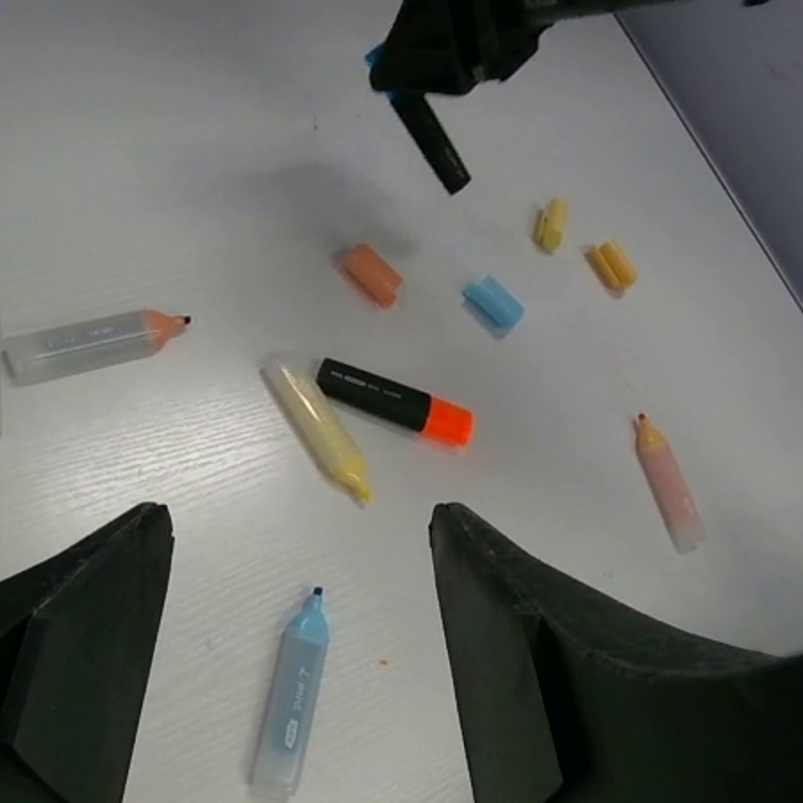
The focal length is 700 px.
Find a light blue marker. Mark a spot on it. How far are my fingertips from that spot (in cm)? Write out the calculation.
Where the fingertips would meet: pixel (298, 514), depth ≈ 14.9 cm
Light blue marker: pixel (279, 762), depth ≈ 33.9 cm
Forward = object depth - fingertip depth = 33.9 - 14.9 = 19.0 cm
Right of the fingertips ≈ -1.7 cm
Down from the fingertips ≈ 14.2 cm
Total distance = √(forward² + right² + down²) = √(19.0² + (-1.7)² + 14.2²) = 23.8 cm
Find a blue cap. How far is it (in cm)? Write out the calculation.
Position in the image: (486, 295)
Edges: (475, 284), (514, 323)
Size in the image = √((514 - 475)² + (323 - 284)²) = 55 px
Physical size ≈ 4.0 cm
Distance = focal length · physical size / size in the image = 700 · 4.0 / 55 = 50.9 cm
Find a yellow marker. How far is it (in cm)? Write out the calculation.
Position in the image: (307, 405)
Edges: (274, 356), (367, 500)
Size in the image = √((367 - 274)² + (500 - 356)²) = 171 px
Physical size ≈ 10.4 cm
Distance = focal length · physical size / size in the image = 700 · 10.4 / 171 = 42.6 cm
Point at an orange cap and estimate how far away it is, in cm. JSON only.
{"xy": [450, 423], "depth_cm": 44.7}
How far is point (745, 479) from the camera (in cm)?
56.3
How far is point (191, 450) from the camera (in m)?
0.39
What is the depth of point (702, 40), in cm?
75.9
